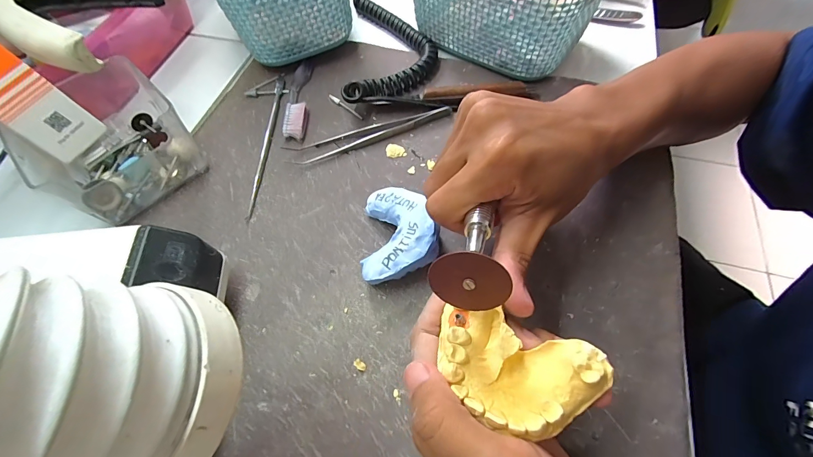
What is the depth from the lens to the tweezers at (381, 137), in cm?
30.2
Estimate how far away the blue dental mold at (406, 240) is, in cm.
24.0
